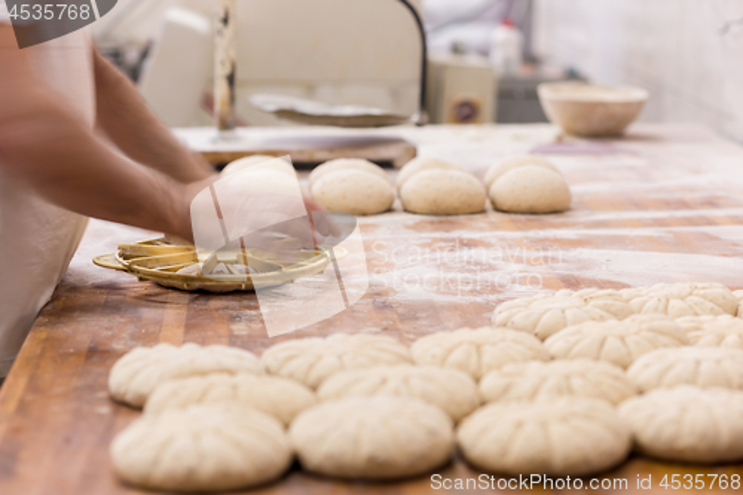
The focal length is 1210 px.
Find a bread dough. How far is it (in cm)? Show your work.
Location: (202, 449)
Opposite edges: (112, 454), (290, 446)
Apparent size = sqrt((290 - 112)**2 + (454 - 446)**2) = 178 px
True size ~ 10.8 cm
Distance from the camera = focal length * true size / apparent size = 1210 * 10.8 / 178 = 73.4 cm
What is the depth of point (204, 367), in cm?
83.0
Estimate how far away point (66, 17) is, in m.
0.929
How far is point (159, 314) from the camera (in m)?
0.982
